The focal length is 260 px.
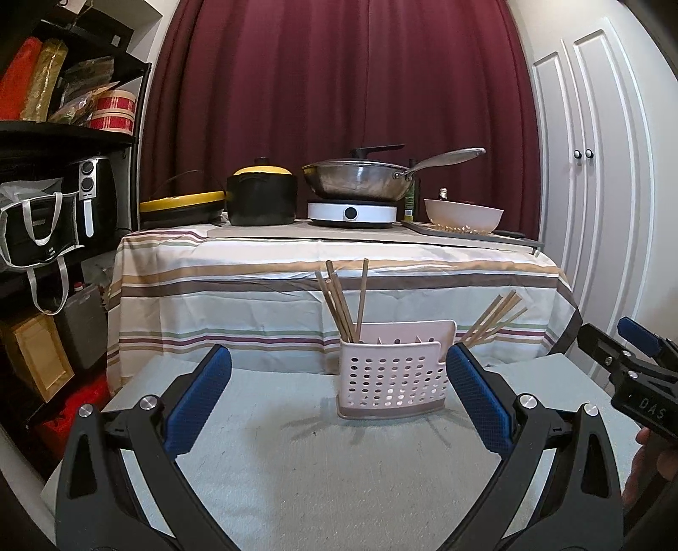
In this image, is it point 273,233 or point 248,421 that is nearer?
point 248,421

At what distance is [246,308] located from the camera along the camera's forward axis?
55.3 cm

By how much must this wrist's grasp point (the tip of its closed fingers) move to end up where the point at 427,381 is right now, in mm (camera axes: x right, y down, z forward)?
(133, 126, 225)

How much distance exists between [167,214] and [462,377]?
2.512 ft

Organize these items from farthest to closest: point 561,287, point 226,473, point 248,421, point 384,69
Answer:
point 384,69
point 561,287
point 248,421
point 226,473

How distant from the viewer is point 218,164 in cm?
93.0

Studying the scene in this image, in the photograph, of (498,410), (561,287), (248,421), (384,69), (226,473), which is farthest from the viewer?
(384,69)

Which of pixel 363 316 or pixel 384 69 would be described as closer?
pixel 363 316

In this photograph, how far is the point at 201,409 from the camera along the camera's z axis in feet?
0.262

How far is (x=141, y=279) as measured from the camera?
22.65 inches

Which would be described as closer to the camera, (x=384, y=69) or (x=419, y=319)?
(x=419, y=319)

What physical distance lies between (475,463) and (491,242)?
532mm

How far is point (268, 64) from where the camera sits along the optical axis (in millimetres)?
827

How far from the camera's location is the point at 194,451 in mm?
264

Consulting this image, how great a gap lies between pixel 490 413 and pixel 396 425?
0.342 m

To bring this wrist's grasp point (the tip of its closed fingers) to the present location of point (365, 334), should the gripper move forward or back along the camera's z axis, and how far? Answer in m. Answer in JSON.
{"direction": "forward", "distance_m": 0.259}

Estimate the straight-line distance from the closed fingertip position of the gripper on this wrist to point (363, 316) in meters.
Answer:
0.429

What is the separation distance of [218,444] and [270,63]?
1.281 meters

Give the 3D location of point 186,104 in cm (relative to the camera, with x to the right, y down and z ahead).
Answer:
(-65.9, -73.1, 80.2)

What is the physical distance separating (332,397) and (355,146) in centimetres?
90.5

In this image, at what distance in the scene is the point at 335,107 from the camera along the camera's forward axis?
918mm

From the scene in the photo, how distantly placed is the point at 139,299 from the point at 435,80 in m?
1.359

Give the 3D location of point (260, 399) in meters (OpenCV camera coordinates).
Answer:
(-0.134, 0.212, 0.396)

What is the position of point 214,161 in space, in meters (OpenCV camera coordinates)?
(-0.525, -0.474, 0.933)

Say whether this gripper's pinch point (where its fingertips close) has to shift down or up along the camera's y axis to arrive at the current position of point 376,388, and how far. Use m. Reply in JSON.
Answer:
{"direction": "down", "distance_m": 0.129}

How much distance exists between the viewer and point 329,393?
0.424 meters

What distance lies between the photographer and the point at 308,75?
32.71 inches
